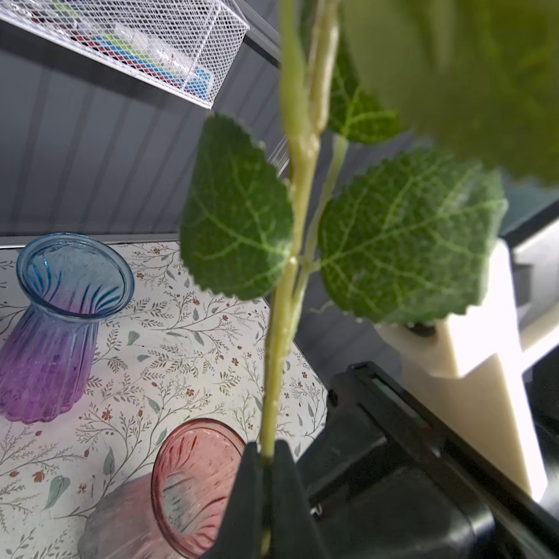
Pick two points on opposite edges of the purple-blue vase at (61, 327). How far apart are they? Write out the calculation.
Physical size ≈ 21.9 cm
Edges: (37, 421), (85, 237)
Size in the image = √((85 − 37)² + (421 − 237)²) = 190 px
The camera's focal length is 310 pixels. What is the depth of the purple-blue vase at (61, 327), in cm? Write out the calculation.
Depth = focal length × physical size / size in the image = 310 × 21.9 / 190 = 35.7 cm
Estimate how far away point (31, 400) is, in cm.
34.7
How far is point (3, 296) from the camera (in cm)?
46.0
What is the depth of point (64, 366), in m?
0.337
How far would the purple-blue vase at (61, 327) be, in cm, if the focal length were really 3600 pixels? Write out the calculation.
Depth = focal length × physical size / size in the image = 3600 × 21.9 / 190 = 414.9 cm
